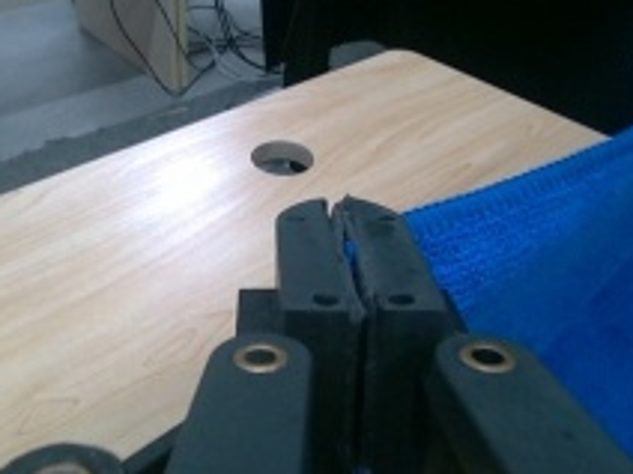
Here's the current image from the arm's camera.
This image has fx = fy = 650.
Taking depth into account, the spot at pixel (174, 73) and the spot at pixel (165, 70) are 3 centimetres apart.
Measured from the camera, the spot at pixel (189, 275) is 40 centimetres away.
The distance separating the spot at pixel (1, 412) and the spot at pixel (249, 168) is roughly 25 centimetres.
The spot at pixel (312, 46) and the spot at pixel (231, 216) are 125 centimetres apart.
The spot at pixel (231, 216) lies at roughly 45 centimetres from the camera.
